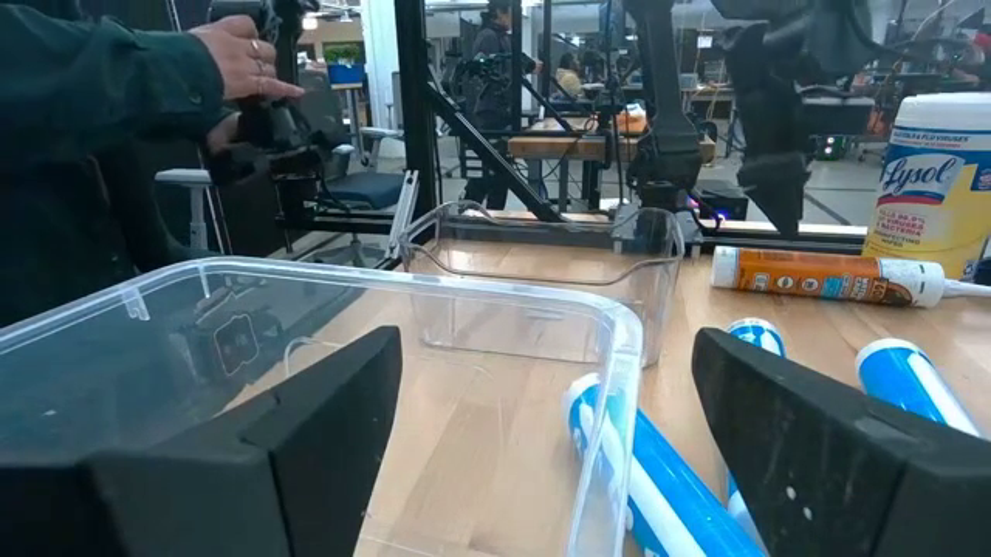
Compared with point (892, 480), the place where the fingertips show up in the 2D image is higher.
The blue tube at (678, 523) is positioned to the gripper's right.
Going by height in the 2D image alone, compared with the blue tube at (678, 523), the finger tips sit higher.
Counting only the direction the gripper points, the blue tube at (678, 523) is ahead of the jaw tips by 0.09 m.
